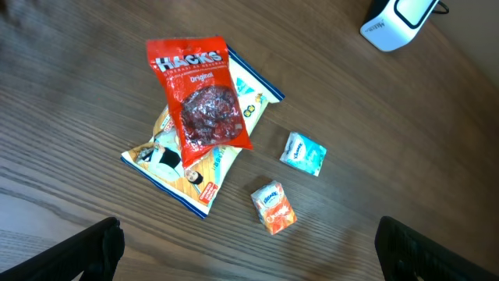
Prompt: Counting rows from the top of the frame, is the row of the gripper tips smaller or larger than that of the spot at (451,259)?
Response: smaller

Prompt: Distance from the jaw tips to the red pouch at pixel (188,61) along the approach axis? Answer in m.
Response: 0.259

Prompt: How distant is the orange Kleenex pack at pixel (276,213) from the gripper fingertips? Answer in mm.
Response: 318

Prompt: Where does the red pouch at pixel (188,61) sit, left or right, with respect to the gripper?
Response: left

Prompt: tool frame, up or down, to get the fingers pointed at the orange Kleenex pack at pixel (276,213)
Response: down

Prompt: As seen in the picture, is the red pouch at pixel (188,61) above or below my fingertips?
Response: above

